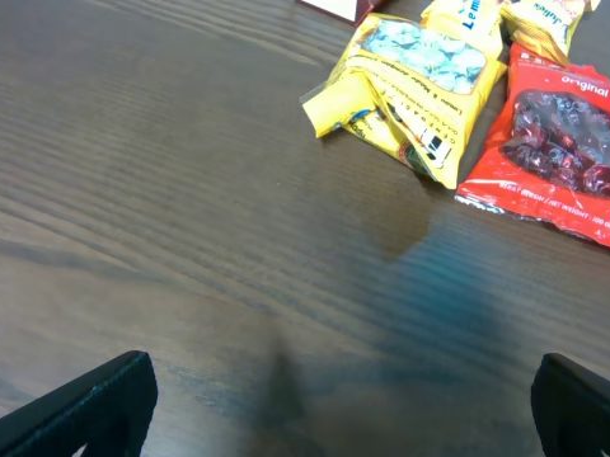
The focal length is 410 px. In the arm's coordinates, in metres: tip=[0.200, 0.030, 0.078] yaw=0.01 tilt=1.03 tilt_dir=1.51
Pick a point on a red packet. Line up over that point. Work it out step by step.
Red packet: pixel (562, 172)
Spot straight below the gripper: (313, 425)
Gap right in the picture ≈ 0.131 m
Gap up in the picture ≈ 0.127 m
Picture right, in the arm's axes = (cos(yaw), sin(yaw)) = (cos(0.01), sin(0.01)) = (1.000, 0.010)
Picture up, in the arm's axes = (-sin(yaw), cos(yaw)) = (-0.010, 1.000)
Move = gap right · picture right + gap up · picture up = 0.131 · (1.000, 0.010) + 0.127 · (-0.010, 1.000) = (0.130, 0.128) m
Target = tip + move = (0.200, 0.030) + (0.130, 0.128) = (0.330, 0.158) m
Length of the move = √(0.130² + 0.128²) = 0.182 m
Lined up already (within 0.02 m)? 0.182 ≥ 0.02, so no
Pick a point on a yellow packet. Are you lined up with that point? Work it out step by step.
Yellow packet: pixel (404, 93)
Spot straight below the gripper: (313, 425)
Gap right in the picture ≈ 0.040 m
Gap up in the picture ≈ 0.159 m
Picture right, in the arm's axes = (cos(yaw), sin(yaw)) = (cos(0.01), sin(0.01)) = (1.000, 0.010)
Picture up, in the arm's axes = (-sin(yaw), cos(yaw)) = (-0.010, 1.000)
Move = gap right · picture right + gap up · picture up = 0.040 · (1.000, 0.010) + 0.159 · (-0.010, 1.000) = (0.038, 0.159) m
Target = tip + move = (0.200, 0.030) + (0.038, 0.159) = (0.238, 0.189) m
Length of the move = √(0.038² + 0.159²) = 0.163 m
Lined up (within 0.02 m)? 0.163 ≥ 0.02, so no
